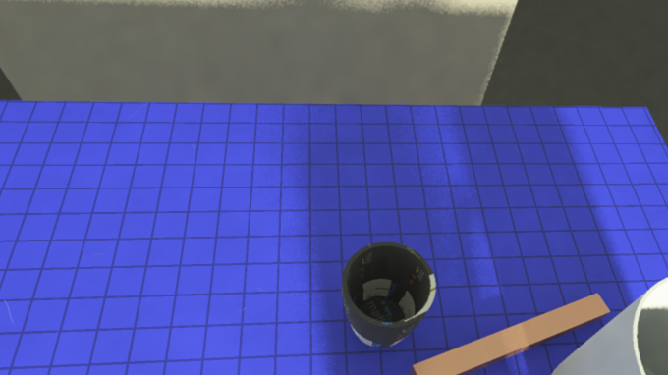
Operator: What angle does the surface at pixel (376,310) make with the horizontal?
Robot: 0°.
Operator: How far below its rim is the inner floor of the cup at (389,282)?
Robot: 48 mm.
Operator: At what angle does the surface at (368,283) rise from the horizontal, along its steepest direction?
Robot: 79°.
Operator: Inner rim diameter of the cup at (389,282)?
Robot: 41 mm.
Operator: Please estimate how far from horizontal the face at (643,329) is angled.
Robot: 89°.
